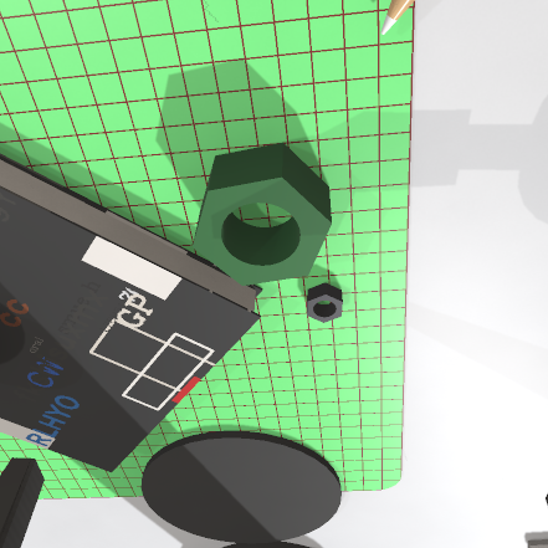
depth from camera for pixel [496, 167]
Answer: That's 195 mm.
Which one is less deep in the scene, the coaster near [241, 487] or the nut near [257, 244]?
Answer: Should be the nut.
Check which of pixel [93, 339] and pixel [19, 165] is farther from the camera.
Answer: Probably pixel [93, 339].
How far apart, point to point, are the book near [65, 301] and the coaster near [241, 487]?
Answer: Roughly 153 mm.
